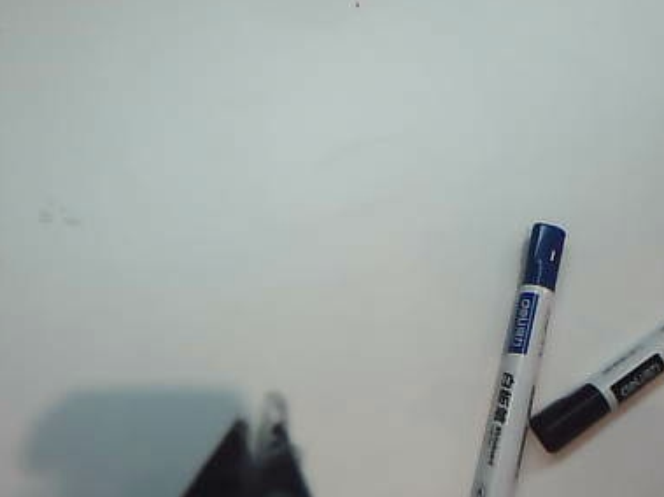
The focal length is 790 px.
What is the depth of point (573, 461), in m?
0.34
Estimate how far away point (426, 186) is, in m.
0.40
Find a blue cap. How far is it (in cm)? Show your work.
Pixel: (547, 238)
Edge pixels: (538, 283), (550, 225)
Span in pixels = √((550 − 538)² + (283 − 225)²) = 59 px
Physical span ≈ 2.9 cm
Depth = focal length × physical span / span in pixels = 790 × 2.9 / 59 = 38.8 cm
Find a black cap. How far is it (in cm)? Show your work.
Pixel: (582, 408)
Edge pixels: (538, 439), (600, 393)
Span in pixels = √((600 − 538)² + (439 − 393)²) = 77 px
Physical span ≈ 3.4 cm
Depth = focal length × physical span / span in pixels = 790 × 3.4 / 77 = 34.9 cm
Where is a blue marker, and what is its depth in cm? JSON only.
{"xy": [500, 457], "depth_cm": 33.1}
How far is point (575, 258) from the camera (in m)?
0.38
